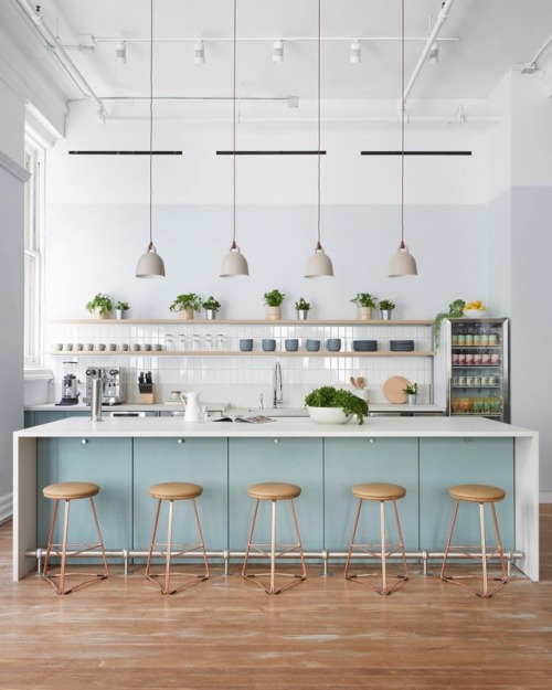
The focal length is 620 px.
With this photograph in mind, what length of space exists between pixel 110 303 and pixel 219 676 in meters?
4.59

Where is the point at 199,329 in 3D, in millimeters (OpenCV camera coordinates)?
(-814, -164, 6574)

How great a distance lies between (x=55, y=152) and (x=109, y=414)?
2.86 metres

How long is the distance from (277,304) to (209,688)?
14.2 ft

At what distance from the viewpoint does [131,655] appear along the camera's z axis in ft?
8.98

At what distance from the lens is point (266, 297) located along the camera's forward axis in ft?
21.0

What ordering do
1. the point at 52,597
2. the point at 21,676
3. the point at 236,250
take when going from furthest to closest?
the point at 236,250 → the point at 52,597 → the point at 21,676

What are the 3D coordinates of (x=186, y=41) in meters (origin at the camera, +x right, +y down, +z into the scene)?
(-0.78, -2.63, 5.36)

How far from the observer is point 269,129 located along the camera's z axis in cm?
659

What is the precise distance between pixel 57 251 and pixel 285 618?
190 inches

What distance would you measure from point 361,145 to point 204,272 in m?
2.16

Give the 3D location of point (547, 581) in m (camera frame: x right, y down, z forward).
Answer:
(1.60, 1.40, 3.66)

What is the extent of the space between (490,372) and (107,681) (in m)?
4.69

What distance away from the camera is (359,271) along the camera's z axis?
6605 millimetres

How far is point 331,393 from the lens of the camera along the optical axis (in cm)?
407

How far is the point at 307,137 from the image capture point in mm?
6605

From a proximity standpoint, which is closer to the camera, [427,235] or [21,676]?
[21,676]

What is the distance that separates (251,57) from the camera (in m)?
5.62

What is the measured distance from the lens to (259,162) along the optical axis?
660cm

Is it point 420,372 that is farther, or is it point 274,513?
point 420,372

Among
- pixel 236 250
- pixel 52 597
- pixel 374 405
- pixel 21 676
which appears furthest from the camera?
pixel 374 405

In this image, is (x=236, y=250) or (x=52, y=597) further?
(x=236, y=250)

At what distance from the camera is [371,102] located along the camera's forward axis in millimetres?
6562
